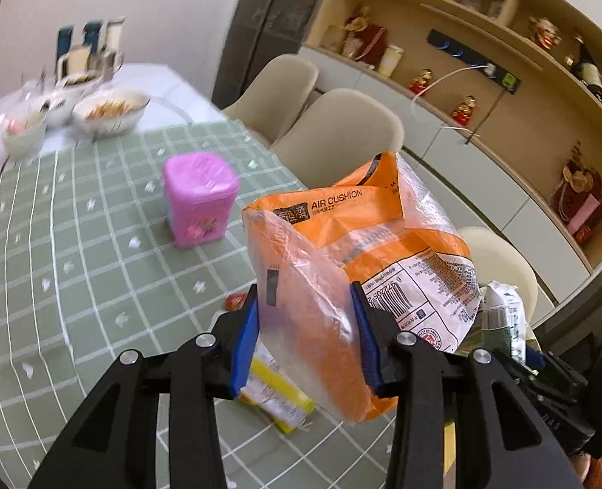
Along the viewing direction, how far away is point [404, 88]? A rough figure will do.
Answer: ~89 cm
Using depth, how far is point [390, 81] from point [342, 107]? A rough figure will do.
Answer: ~30 cm
Tell me how far into the scene point [472, 105] sits, measured from the camera. A rough figure will do.
Answer: ~83 cm
Give me the direct distance from point [349, 111] to point [472, 105]. A rough figure will do.
Answer: ~58 cm
Compare the depth of point [97, 340] and point [390, 81]; which is closer to the camera?
Answer: point [97, 340]
Depth check: is point [349, 111] in front of point [276, 189] from the camera's point of view? Yes or no?
Answer: no
